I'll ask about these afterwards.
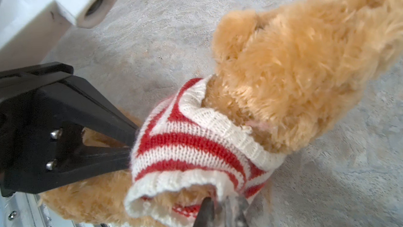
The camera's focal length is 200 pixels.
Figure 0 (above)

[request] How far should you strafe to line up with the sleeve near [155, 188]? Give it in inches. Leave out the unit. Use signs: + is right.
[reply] -1.1
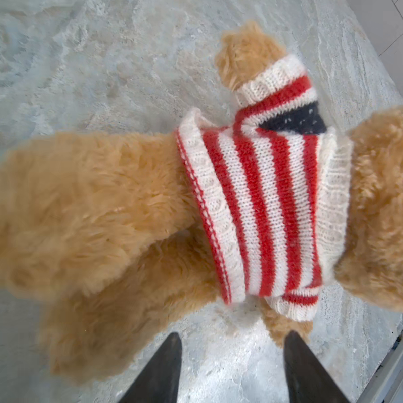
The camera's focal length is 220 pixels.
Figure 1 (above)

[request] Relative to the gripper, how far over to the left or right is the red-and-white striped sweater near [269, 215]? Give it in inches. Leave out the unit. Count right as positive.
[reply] 0.8
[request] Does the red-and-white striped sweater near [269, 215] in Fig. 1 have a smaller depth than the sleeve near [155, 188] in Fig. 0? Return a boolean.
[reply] false
